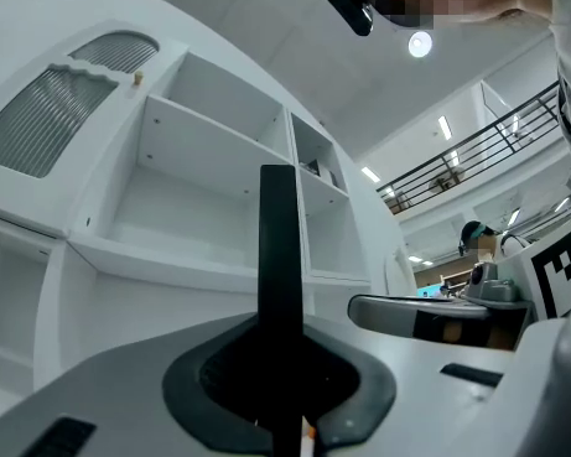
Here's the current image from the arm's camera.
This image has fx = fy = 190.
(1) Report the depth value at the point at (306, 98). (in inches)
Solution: 149.9 in
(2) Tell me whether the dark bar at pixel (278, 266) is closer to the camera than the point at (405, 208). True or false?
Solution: True
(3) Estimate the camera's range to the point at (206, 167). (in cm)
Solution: 48.8 cm
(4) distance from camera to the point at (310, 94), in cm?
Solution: 372.9 cm
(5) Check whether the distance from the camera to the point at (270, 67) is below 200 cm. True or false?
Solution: False
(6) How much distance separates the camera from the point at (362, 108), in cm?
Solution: 398.4 cm
